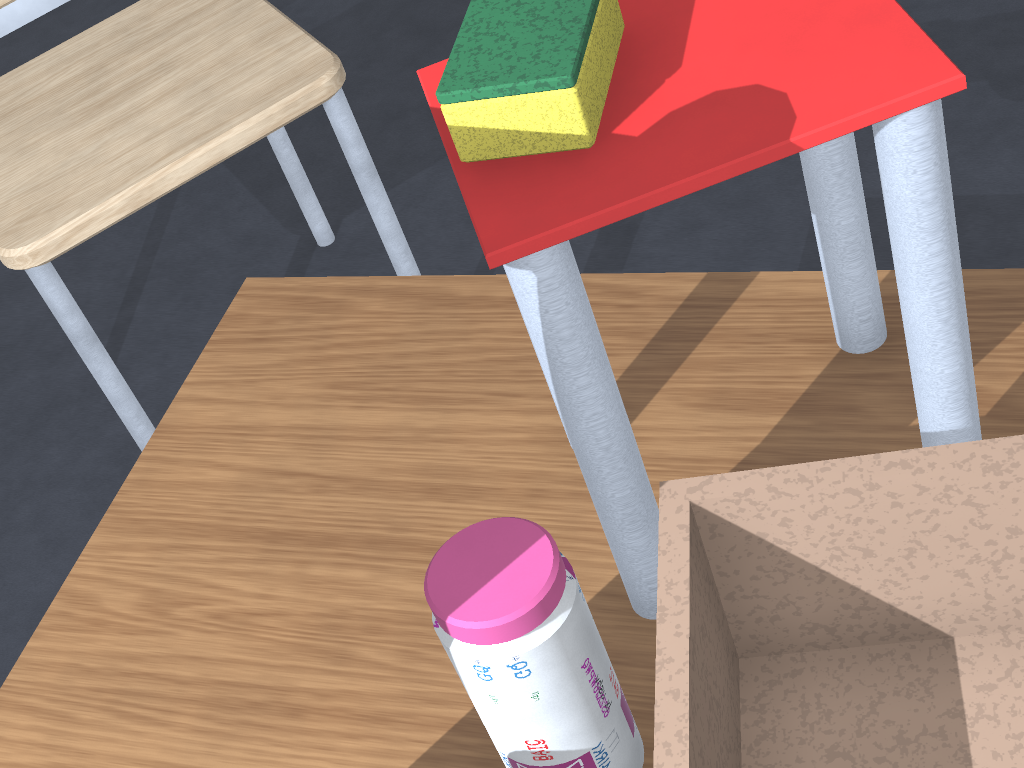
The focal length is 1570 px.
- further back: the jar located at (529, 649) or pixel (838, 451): pixel (838, 451)
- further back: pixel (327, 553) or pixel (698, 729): pixel (327, 553)
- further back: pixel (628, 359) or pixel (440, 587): pixel (628, 359)
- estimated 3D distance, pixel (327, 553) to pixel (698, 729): 328 mm
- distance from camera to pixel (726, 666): 716 mm
